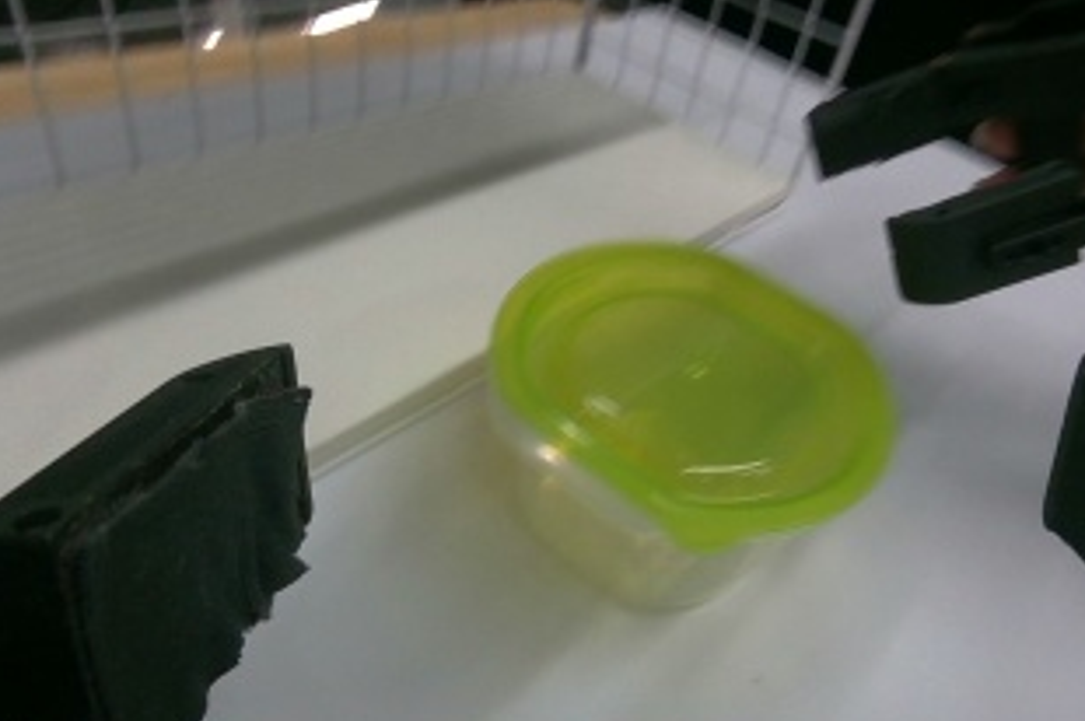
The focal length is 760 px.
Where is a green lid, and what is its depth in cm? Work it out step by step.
Position in the image: (673, 372)
Edges: (537, 269), (852, 502)
Apparent size = √((852 - 537)² + (502 - 269)²) = 392 px
Physical size ≈ 10.1 cm
Depth = focal length × physical size / apparent size = 760 × 10.1 / 392 = 19.6 cm
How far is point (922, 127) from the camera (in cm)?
23.9
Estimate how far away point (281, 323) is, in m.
0.243
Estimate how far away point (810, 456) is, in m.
0.185
